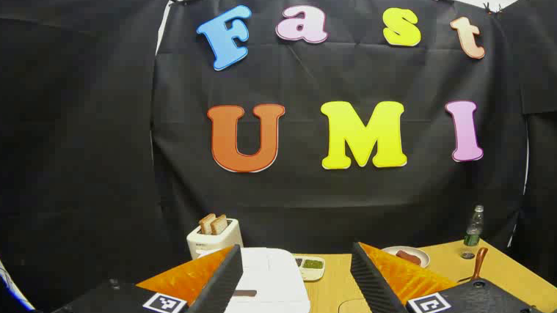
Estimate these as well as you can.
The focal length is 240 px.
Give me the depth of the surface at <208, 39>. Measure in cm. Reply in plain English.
The surface at <208, 39> is at a depth of 91.2 cm.
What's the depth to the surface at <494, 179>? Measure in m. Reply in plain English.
From where the picture was taken, the surface at <494, 179> is about 0.738 m away.
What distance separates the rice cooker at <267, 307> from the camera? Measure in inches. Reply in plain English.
In this image, the depth of the rice cooker at <267, 307> is roughly 11.9 in.
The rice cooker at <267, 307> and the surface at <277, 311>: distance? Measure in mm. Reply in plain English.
Measured in 3D, the distance from the rice cooker at <267, 307> to the surface at <277, 311> is 21 mm.
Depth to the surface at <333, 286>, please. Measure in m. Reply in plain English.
In this image, the depth of the surface at <333, 286> is roughly 0.586 m.
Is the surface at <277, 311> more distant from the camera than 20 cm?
yes
